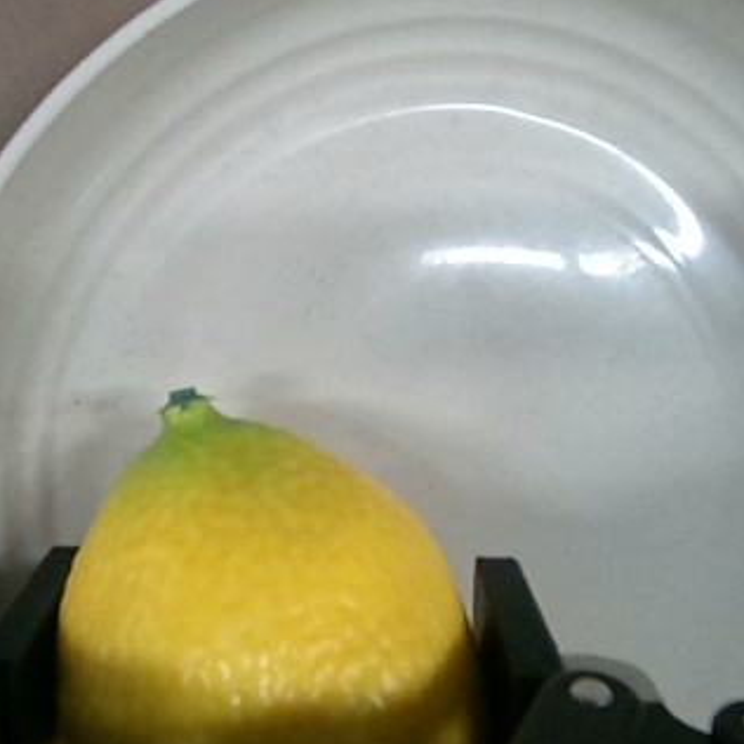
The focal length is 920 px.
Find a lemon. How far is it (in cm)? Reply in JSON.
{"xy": [264, 618], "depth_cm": 11.6}
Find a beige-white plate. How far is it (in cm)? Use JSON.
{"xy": [641, 361], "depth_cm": 17.6}
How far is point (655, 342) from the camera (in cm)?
17.6
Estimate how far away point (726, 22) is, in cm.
16.1
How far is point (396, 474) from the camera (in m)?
0.166
